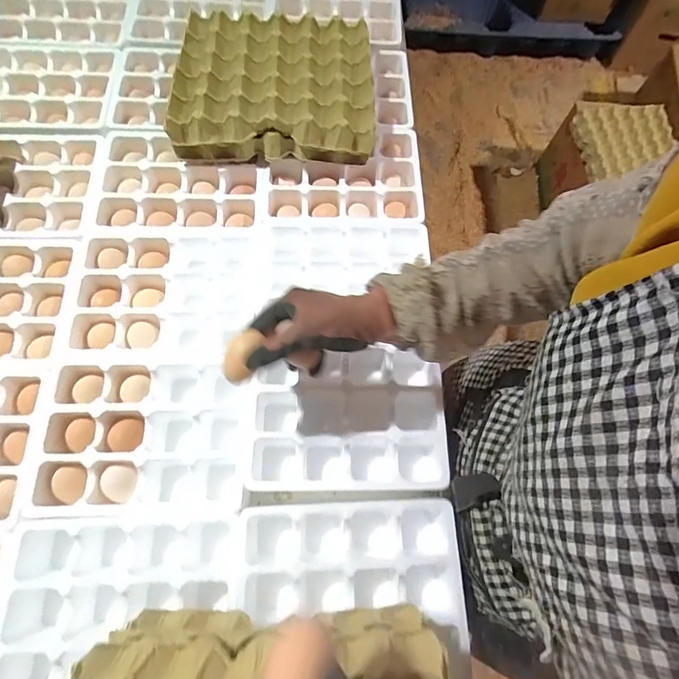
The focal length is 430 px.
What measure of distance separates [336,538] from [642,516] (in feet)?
1.306

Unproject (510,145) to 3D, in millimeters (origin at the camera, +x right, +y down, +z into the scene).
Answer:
(931, -1054, 2333)

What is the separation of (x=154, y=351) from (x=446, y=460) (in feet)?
1.290

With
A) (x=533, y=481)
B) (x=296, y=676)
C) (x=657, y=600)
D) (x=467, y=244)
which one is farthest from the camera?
(x=467, y=244)

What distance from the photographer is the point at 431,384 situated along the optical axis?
0.561 m

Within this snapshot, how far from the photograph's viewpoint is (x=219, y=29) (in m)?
0.707

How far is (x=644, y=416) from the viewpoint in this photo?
0.698 ft

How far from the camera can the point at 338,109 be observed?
65.2 centimetres

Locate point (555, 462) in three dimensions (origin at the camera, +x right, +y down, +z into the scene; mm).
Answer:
(128, 73, 254)

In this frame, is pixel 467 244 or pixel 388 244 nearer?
pixel 388 244

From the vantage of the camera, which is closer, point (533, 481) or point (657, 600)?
point (657, 600)

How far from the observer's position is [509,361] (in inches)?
21.93

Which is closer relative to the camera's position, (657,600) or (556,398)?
(657,600)

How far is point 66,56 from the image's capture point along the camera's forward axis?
2.500 feet

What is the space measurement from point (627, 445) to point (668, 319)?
6.6 centimetres

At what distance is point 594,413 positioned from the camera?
9.18 inches

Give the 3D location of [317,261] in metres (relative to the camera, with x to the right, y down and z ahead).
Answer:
(-0.034, -0.123, 0.674)

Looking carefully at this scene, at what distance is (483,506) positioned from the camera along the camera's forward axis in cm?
41.9

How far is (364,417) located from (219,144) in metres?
0.446

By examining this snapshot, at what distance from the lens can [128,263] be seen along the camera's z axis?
0.606 meters

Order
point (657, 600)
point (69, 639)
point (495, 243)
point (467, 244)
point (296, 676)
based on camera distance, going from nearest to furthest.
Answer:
point (657, 600) → point (296, 676) → point (495, 243) → point (69, 639) → point (467, 244)

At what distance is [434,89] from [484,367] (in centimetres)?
248.8

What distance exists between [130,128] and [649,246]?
2.483ft
